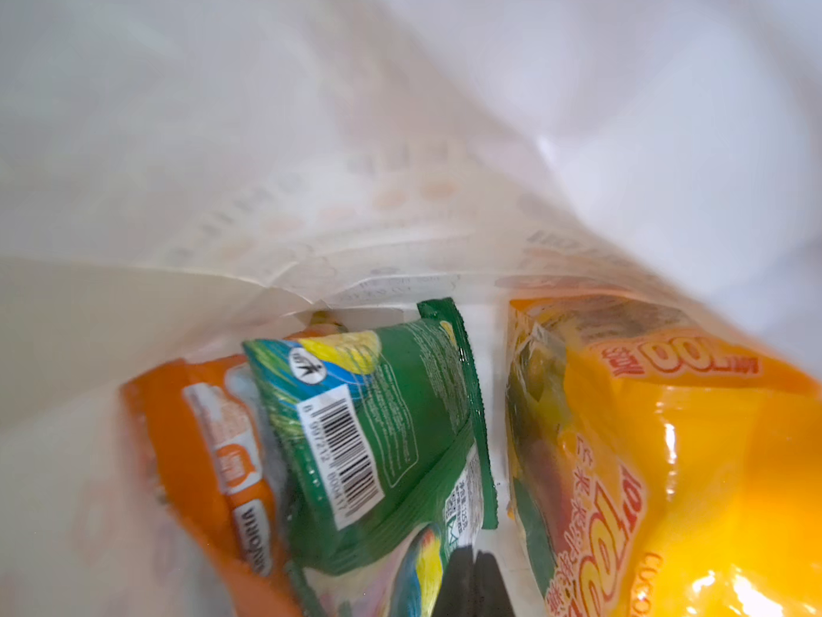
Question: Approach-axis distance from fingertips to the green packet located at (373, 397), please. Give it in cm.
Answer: Approximately 3.6 centimeters

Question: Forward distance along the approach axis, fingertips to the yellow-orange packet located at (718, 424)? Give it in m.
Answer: Approximately 0.005 meters

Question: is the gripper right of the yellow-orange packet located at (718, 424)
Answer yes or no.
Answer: No

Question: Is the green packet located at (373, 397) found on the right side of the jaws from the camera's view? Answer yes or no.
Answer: No

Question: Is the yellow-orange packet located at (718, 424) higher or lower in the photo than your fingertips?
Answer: Higher

